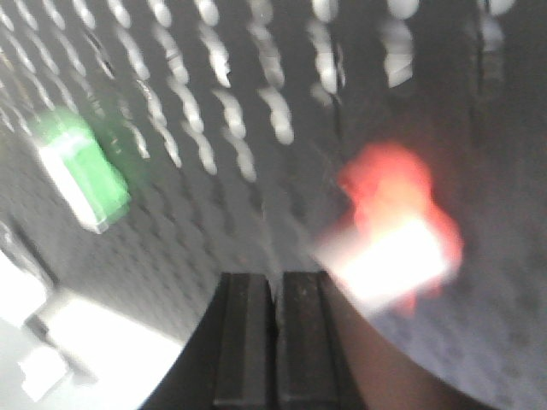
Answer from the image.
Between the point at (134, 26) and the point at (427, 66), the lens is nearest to the point at (427, 66).
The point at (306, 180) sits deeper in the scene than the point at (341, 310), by 6.3 centimeters.
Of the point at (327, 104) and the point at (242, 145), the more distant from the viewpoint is the point at (242, 145).
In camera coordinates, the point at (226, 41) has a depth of 13.2 centimeters.
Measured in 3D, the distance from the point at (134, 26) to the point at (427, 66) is 9.8 centimeters.
